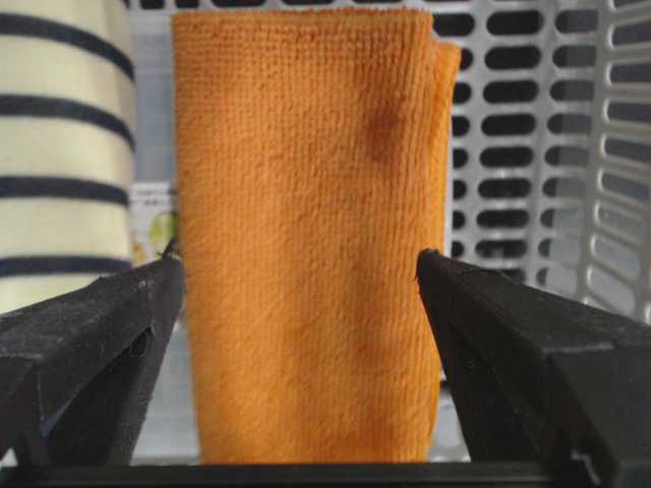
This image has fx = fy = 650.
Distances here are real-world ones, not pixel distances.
Query: Measure the straight-line distance from pixel x=500, y=112 to pixel x=465, y=100. Reply in plain English.
Result: I'd say 1.6 cm.
Query: Is pixel x=55, y=150 further away from the camera than pixel x=465, y=100? Reply YES or NO.
Result: NO
Query: Ranking pixel x=485, y=223 and pixel x=32, y=226 by distance from the camera, which comes out farther? Reply in plain English.
Result: Looks like pixel x=485, y=223.
Query: Tell me the distance between the camera and pixel x=471, y=46. Reply in plain English.
Result: I'd estimate 25.8 cm.
Query: Work out how far pixel x=500, y=112 is from the camera's viewpoint. Reply in plain English.
Result: Pixel x=500, y=112 sits about 26.6 cm away.
Query: What is the depth value of pixel x=504, y=94? Reply in plain English.
Result: Looks like 26.4 cm.
Query: What's the length of the vector from pixel x=485, y=223 to pixel x=32, y=226? Reply in plain English.
Result: approx 18.6 cm
Query: Pixel x=504, y=94 from pixel x=471, y=46, distance? Reply in plain English.
Result: Looks like 2.4 cm.
